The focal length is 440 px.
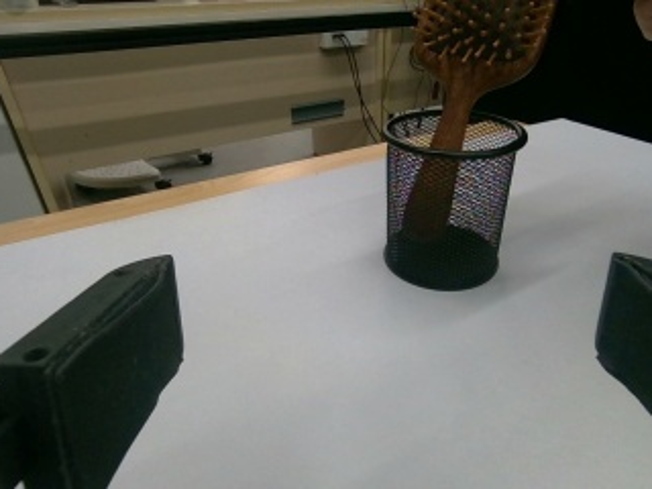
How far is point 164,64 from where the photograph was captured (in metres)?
1.27

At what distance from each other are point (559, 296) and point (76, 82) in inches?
51.53

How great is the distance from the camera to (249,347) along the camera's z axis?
25.6 cm

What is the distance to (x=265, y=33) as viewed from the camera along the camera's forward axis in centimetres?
106.9

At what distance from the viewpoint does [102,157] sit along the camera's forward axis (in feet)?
4.32

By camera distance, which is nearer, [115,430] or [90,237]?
[115,430]

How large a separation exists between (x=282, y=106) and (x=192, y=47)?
0.34 meters

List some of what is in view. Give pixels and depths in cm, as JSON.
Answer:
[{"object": "cup", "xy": [453, 200], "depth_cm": 26.3}]

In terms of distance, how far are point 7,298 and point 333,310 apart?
8.69 inches

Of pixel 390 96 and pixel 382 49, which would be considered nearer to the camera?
pixel 382 49

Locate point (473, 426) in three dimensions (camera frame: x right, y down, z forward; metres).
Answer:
(0.069, 0.085, 0.204)

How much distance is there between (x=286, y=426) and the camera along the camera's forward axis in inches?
8.26

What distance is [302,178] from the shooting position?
463 mm

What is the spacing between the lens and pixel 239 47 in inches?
52.75

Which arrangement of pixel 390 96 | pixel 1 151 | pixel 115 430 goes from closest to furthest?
pixel 115 430 → pixel 1 151 → pixel 390 96

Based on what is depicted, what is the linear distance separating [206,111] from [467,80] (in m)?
1.24

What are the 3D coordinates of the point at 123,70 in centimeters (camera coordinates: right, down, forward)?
(-55.6, -47.9, 122.7)

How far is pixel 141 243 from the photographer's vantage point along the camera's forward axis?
14.16 inches
